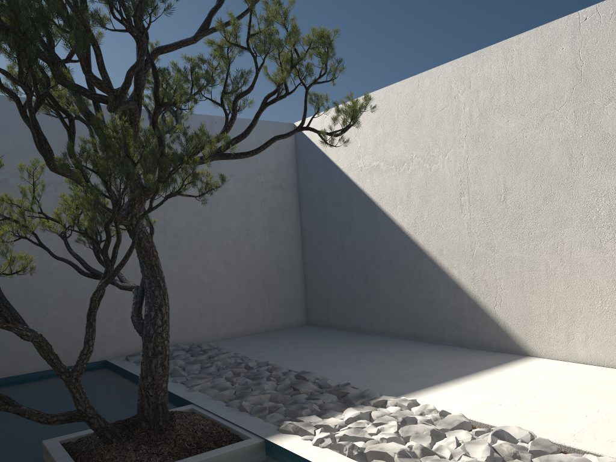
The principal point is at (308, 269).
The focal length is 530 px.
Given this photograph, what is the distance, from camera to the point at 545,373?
4.05 meters

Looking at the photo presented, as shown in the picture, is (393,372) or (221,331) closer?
(393,372)

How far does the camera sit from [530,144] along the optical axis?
4.49 m

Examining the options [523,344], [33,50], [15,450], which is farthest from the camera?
[523,344]

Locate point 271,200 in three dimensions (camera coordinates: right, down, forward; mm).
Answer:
(-480, -909, 7011)

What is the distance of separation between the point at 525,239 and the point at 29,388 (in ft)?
15.3

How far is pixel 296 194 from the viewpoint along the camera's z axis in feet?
23.8

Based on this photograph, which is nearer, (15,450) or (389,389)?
(15,450)

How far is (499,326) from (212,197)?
3634mm

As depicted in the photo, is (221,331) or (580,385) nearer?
(580,385)

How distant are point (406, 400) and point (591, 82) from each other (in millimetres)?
2801

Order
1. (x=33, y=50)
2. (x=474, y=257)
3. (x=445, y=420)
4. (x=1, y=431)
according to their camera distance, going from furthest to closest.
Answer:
(x=474, y=257)
(x=1, y=431)
(x=445, y=420)
(x=33, y=50)

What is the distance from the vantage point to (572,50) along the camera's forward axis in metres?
4.15

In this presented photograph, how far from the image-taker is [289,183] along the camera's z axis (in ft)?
23.5

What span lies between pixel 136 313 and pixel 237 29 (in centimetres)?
169

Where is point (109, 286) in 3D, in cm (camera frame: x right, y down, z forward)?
(-216, 19, 580)

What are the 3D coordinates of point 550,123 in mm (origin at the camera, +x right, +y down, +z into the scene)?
(1978, -1195, 4337)

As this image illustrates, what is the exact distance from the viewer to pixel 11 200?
128 inches

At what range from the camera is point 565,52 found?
420 cm

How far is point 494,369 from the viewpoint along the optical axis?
14.0 ft

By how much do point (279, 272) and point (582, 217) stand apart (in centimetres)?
387

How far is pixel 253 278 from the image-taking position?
22.5ft

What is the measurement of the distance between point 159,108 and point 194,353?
3.52 metres
